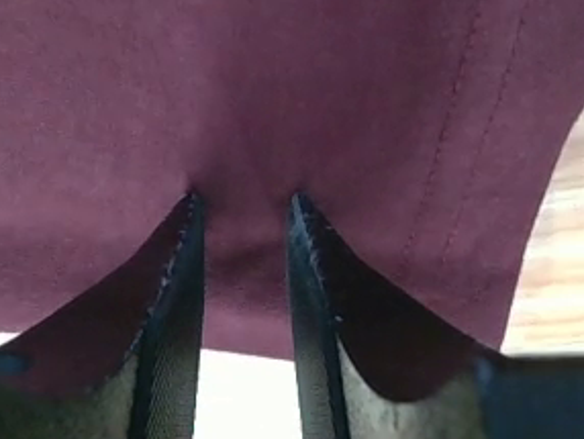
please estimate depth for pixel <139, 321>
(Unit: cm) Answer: ~9.0 cm
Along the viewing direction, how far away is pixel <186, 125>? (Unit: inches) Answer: ~5.2 in
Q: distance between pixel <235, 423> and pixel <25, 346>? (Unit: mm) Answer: ~133 mm
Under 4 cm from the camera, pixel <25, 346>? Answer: no
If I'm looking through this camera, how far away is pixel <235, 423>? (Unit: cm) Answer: ~20.9 cm
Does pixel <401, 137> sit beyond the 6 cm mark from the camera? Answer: yes
